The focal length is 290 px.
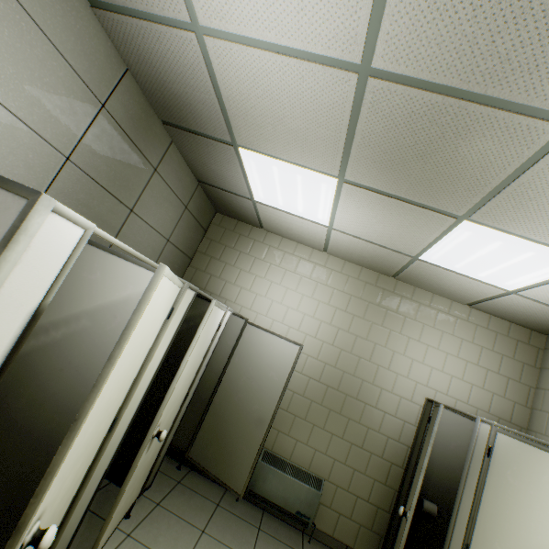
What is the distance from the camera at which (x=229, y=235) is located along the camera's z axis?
4.51 metres

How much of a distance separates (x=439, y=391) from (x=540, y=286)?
172cm

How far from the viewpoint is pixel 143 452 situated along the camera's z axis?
75.2 inches

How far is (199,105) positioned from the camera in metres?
2.32

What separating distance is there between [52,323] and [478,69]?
2.70 m

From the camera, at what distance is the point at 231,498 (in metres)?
3.48

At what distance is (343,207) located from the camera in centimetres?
286

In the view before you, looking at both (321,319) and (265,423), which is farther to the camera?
(321,319)

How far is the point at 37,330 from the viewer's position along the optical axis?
6.24ft

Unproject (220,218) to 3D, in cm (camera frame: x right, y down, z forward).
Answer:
(-84, -89, 460)

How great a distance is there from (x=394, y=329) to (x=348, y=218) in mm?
1808

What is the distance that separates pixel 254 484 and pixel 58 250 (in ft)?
11.7

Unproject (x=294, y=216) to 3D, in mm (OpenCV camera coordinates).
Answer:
(241, -707, 3542)

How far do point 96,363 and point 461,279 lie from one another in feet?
11.5

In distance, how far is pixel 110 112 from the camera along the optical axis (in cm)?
228

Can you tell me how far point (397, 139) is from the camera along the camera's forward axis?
5.99 feet

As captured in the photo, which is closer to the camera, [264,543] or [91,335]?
[91,335]

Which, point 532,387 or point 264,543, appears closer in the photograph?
point 264,543

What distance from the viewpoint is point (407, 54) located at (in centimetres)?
135

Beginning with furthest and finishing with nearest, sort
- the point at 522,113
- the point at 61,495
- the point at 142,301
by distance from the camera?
the point at 522,113 → the point at 61,495 → the point at 142,301

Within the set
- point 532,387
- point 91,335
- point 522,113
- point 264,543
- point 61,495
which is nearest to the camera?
point 61,495

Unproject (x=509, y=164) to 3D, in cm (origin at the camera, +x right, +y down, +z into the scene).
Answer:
(135, -63, 166)

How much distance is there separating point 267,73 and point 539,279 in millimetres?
2860
